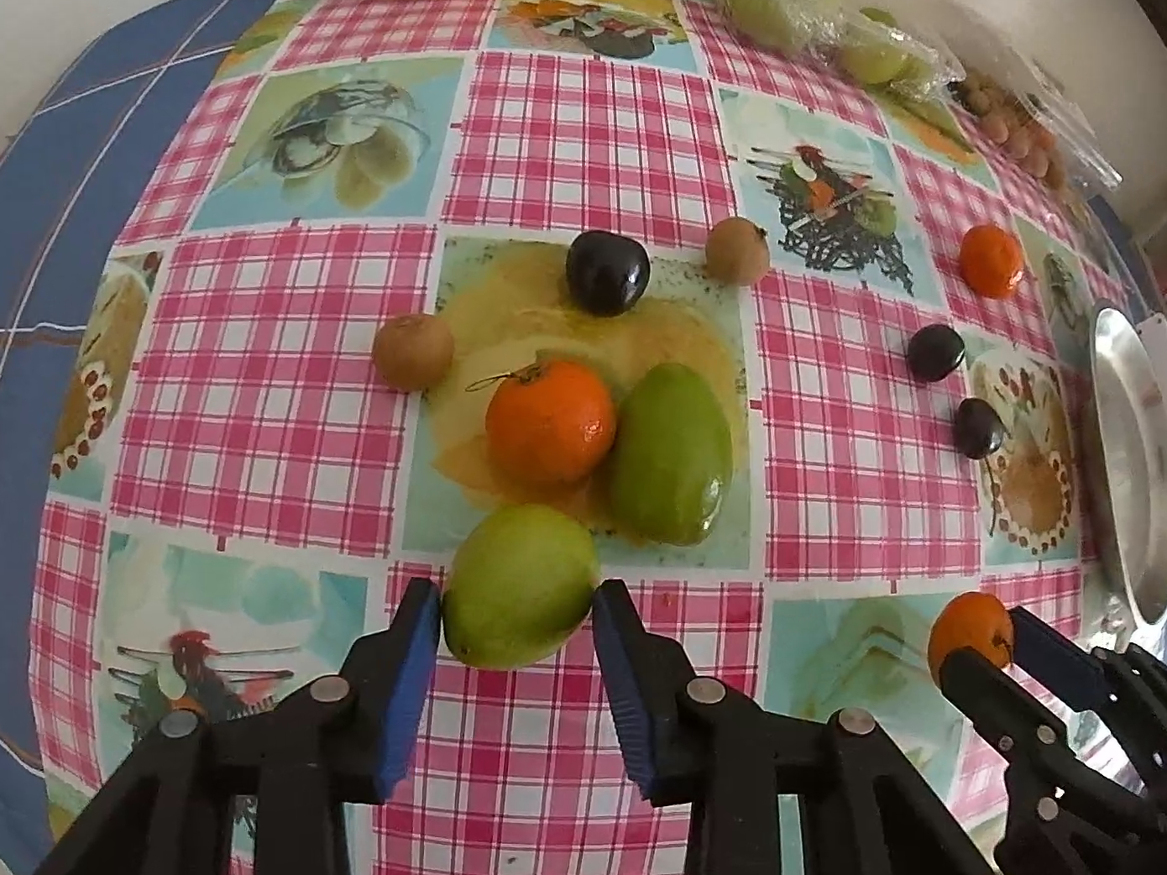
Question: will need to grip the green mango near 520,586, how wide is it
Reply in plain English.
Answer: A gripper closing on the green mango near 520,586 needs an opening of about 3.3 cm.

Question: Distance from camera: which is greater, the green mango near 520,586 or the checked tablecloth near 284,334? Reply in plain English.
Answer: Of the green mango near 520,586 and the checked tablecloth near 284,334, the one sitting further away is the checked tablecloth.

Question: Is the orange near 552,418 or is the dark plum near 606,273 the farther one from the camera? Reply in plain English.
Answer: In terms of distance to the camera, between the orange near 552,418 and the dark plum near 606,273 the larger belongs to the dark plum.

